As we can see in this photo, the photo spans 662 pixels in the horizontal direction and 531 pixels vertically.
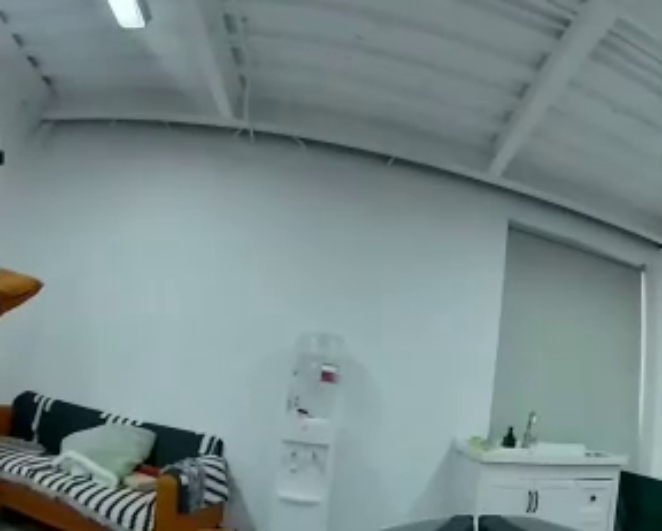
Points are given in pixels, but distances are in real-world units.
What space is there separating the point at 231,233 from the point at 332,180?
0.74m

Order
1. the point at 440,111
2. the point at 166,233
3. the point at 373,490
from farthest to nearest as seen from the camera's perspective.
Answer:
the point at 166,233
the point at 440,111
the point at 373,490

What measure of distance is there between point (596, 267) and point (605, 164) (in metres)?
0.88

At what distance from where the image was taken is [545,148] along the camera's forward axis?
2.12m

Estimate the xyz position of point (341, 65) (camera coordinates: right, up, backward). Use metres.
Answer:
(-0.003, 1.201, -2.125)

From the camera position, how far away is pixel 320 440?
5.419 feet

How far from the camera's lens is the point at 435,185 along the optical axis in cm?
248.6

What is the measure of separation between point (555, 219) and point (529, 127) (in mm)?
915

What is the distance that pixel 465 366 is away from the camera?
2.00m

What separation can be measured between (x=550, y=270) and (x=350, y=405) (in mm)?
1800

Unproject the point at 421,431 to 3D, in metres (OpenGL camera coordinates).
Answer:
(0.496, -0.986, -1.885)

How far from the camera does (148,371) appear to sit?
7.024 feet

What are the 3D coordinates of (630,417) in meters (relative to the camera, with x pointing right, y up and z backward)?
(2.303, -1.138, -1.851)

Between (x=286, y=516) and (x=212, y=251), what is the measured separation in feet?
5.30

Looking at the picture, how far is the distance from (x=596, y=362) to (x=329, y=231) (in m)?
2.21

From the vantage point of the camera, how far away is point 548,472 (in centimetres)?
132.3

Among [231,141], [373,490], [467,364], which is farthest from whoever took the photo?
[231,141]

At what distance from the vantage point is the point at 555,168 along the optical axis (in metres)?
2.24

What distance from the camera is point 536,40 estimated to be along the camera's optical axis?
1505mm

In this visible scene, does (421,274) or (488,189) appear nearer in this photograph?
(421,274)

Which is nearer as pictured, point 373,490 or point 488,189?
point 373,490

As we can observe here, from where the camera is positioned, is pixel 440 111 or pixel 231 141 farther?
pixel 231 141

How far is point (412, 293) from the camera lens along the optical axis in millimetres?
2200
